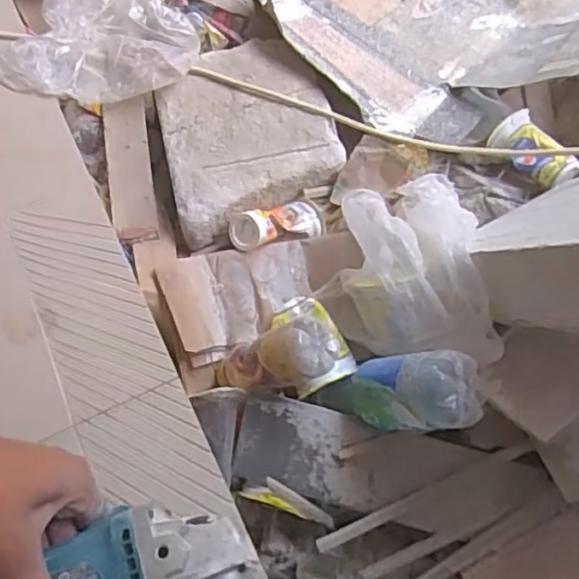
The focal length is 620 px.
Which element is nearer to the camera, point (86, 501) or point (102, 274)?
point (86, 501)

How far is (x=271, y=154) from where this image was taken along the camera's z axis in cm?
68.6

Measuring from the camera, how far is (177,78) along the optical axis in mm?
710

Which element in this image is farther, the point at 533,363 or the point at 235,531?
the point at 533,363

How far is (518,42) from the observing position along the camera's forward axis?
803mm

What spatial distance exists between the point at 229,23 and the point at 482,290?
0.503 metres

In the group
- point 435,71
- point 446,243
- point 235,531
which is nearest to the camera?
point 235,531

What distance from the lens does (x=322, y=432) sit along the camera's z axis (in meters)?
0.615

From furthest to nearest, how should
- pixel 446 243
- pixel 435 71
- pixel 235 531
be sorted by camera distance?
pixel 435 71
pixel 446 243
pixel 235 531

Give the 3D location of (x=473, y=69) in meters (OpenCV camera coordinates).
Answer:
(0.235, -0.283, 0.787)

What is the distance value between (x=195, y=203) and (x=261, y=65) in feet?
0.702

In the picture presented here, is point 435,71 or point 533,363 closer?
point 533,363

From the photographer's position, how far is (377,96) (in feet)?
2.496

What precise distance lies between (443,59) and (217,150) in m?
0.343

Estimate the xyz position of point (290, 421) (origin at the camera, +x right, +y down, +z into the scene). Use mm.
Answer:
(-2, 119, 615)

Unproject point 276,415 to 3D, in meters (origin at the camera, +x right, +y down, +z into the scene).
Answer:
(-0.015, 0.114, 0.616)

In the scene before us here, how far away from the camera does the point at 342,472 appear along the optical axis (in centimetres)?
60.9

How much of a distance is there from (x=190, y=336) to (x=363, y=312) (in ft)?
0.564

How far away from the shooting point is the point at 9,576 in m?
0.359

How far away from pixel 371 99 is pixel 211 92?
0.199 m

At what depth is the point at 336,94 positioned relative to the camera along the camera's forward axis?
0.712m

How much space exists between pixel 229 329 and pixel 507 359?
0.268m

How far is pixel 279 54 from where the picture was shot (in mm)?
748
